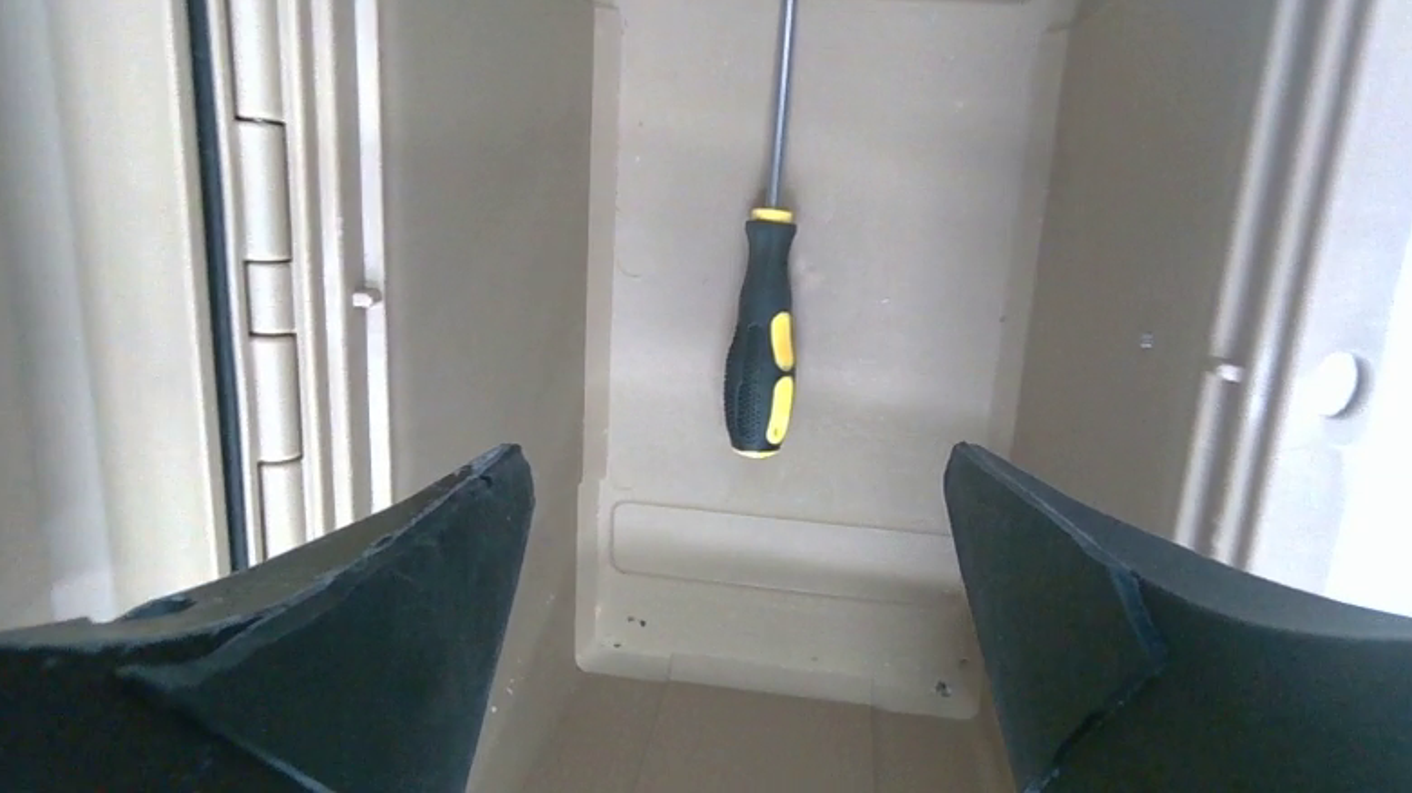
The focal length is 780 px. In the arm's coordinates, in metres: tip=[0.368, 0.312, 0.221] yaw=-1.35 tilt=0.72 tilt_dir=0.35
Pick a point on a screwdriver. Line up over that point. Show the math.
Screwdriver: at (763, 330)
Going straight down, the gripper lands at: (792, 336)
Offset right in the image ≈ -0.013 m
Offset up in the image ≈ 0.003 m
Image right, in the arm's axes = (cos(yaw), sin(yaw)) = (cos(-1.35), sin(-1.35)) = (0.219, -0.976)
Image up, in the arm's axes = (-sin(yaw), cos(yaw)) = (0.976, 0.219)
Move = offset right × image right + offset up × image up = -0.013 × (0.219, -0.976) + 0.003 × (0.976, 0.219) = (0.000, 0.013) m
Goal = tip + move = (0.368, 0.312) + (0.000, 0.013) = (0.368, 0.325) m
Length of the move = √(0.000² + 0.013²) = 0.013 m
Lined up to begin with (within 0.02 m)? 0.013 < 0.02, so yes
